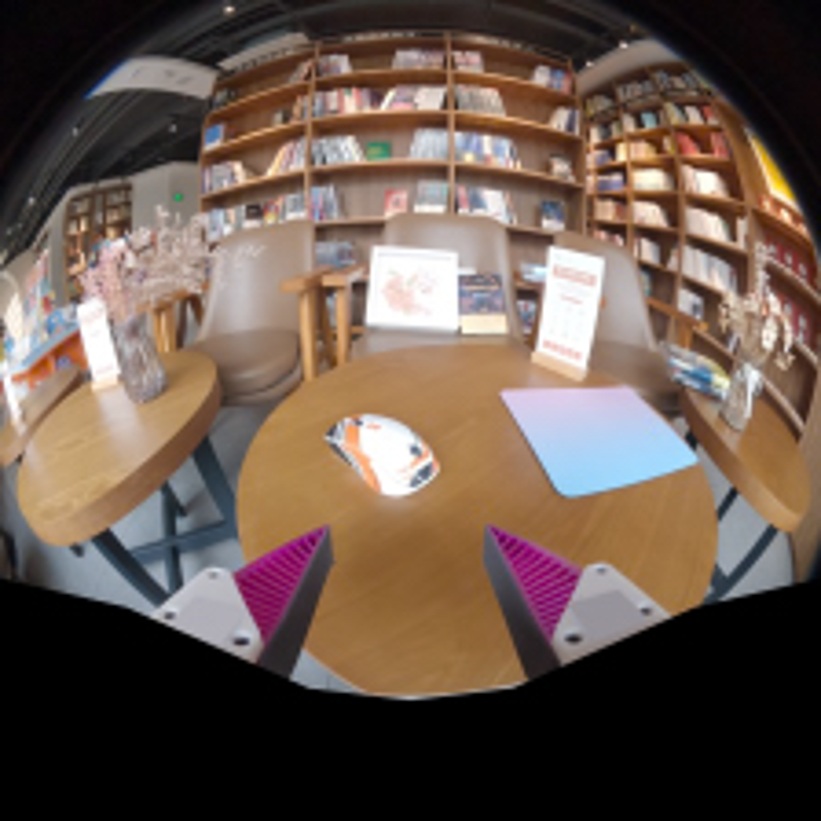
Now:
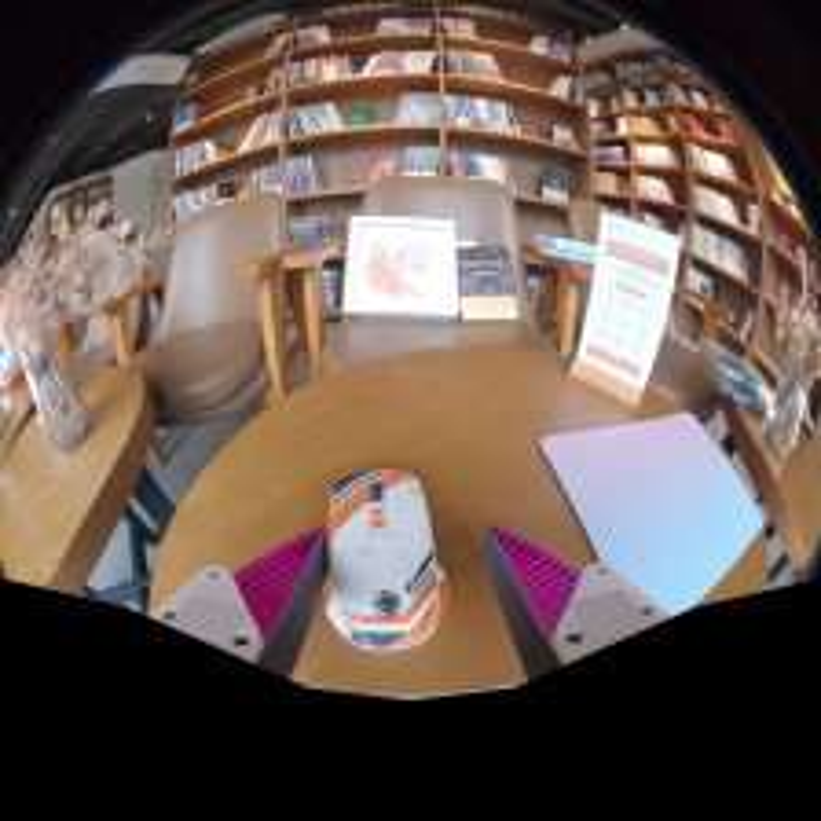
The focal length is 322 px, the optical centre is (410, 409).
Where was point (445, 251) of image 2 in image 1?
[449, 277]
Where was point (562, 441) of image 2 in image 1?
[515, 393]
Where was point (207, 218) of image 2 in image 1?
[246, 237]
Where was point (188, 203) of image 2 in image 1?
[217, 221]
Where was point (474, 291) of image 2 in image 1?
[472, 310]
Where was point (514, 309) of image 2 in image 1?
[504, 325]
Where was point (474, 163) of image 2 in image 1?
[479, 196]
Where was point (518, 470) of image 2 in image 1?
[483, 405]
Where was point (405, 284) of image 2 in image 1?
[415, 304]
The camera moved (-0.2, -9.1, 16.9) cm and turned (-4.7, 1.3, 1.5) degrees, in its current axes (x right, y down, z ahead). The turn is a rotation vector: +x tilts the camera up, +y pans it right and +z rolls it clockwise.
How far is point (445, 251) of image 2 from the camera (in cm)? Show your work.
Same point in image 1: (449, 277)
Lens distortion: too large to triangulate
Estimated depth ≈ 76.3 cm
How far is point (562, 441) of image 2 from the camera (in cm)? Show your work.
Same point in image 1: (515, 393)
Lens distortion: too large to triangulate
Estimated depth ≈ 27.1 cm
